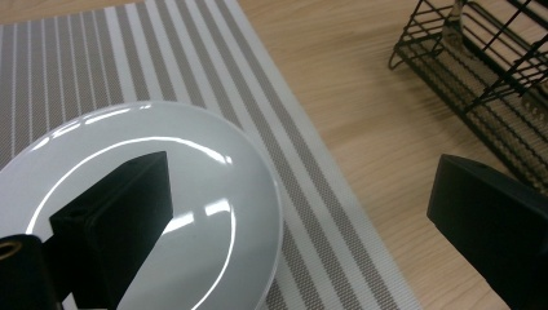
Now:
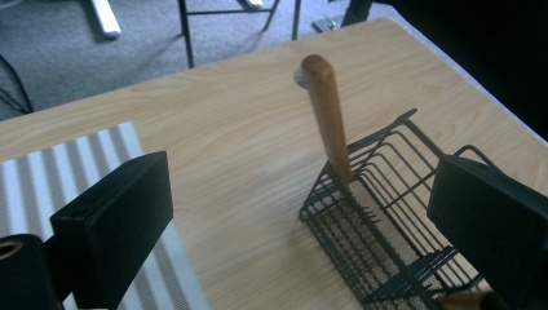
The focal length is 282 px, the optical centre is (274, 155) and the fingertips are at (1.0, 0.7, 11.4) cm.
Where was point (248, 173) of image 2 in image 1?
[338, 31]
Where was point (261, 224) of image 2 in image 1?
[352, 67]
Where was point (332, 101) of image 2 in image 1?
out of view
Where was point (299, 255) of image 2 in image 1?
[390, 92]
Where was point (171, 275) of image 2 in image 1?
[270, 90]
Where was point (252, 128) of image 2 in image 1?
[340, 1]
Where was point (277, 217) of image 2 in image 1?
[367, 64]
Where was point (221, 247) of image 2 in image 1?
[315, 78]
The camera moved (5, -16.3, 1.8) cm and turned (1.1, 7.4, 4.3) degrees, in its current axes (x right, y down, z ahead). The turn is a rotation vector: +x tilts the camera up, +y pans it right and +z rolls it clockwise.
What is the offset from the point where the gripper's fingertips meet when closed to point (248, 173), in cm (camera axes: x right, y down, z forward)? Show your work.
Same point in image 1: (338, 31)
Lens distortion: small
Without the rotation = (338, 31) rotated by (-1.1, -7.4, -4.3) degrees = (291, 37)
Shift in y = 37 - 173 = -136 px
Pixels from centre = 37 - 155 = -118 px
Depth = (focal length · move down - pixels from centre · move ahead) / shift = (282 · (-16.3) - (-118) · 1.8) / (-136) = (-4596.6 - (-212.4)) / (-136) = -4384.2 / (-136) = 32.2 cm
Right of the camera = (x - centre x) · depth / focal length = (248 - 274) · 32.2 / 282 = -3.0 cm
Down from the camera = (y - centre y) · depth / focal length = (173 - 155) · 32.2 / 282 = 2.1 cm
Offset = (right, down, depth) - fingertips = (-3.0, 2.1, 32.2) - (1.0, 0.7, 11.4) = (-4.0, 1.4, 20.8) cm
Between the fingers? no
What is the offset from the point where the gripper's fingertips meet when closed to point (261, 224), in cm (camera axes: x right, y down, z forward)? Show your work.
Same point in image 1: (352, 67)
Lens distortion: small
Without the rotation = (352, 67) rotated by (-1.1, -7.4, -4.3) degrees = (307, 71)
Shift in y = 71 - 224 = -153 px
Pixels from centre = 71 - 155 = -84 px
Depth = (focal length · move down - pixels from centre · move ahead) / shift = (282 · (-16.3) - (-84) · 1.8) / (-153) = (-4596.6 - (-151.2)) / (-153) = -4445.4 / (-153) = 29.1 cm
Right of the camera = (x - centre x) · depth / focal length = (261 - 274) · 29.1 / 282 = -1.3 cm
Down from the camera = (y - centre y) · depth / focal length = (224 - 155) · 29.1 / 282 = 7.1 cm
Offset = (right, down, depth) - fingertips = (-1.3, 7.1, 29.1) - (1.0, 0.7, 11.4) = (-2.3, 6.4, 17.7) cm
Between the fingers? no
